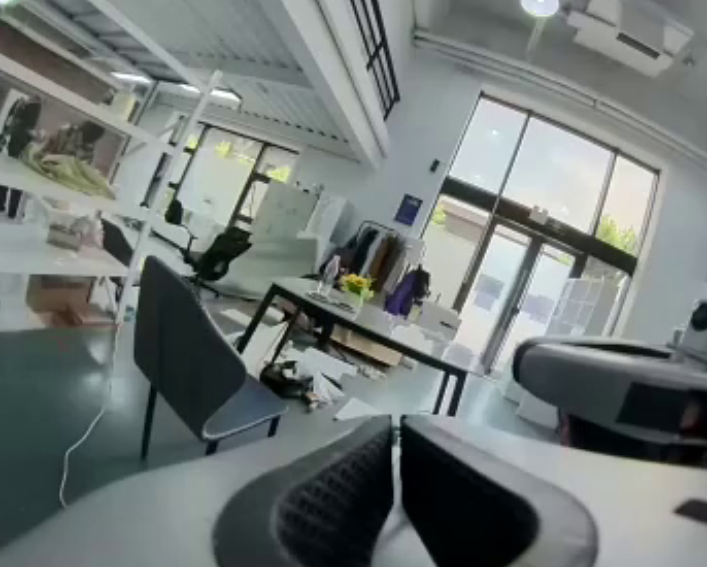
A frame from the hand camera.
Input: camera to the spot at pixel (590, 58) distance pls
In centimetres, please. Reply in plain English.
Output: From the lens, the spot at pixel (590, 58) is about 343.8 centimetres away.
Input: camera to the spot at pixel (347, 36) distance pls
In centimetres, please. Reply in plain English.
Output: From the lens, the spot at pixel (347, 36) is about 233.7 centimetres away.
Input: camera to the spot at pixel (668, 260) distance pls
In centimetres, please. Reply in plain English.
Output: From the lens, the spot at pixel (668, 260) is about 355.7 centimetres away.
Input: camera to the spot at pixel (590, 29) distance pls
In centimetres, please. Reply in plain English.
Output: From the lens, the spot at pixel (590, 29) is about 271.4 centimetres away.
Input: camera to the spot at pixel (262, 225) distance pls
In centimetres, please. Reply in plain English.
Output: From the lens, the spot at pixel (262, 225) is about 489.4 centimetres away.
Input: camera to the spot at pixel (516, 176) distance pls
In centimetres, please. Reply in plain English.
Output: From the lens, the spot at pixel (516, 176) is about 456.1 centimetres away.
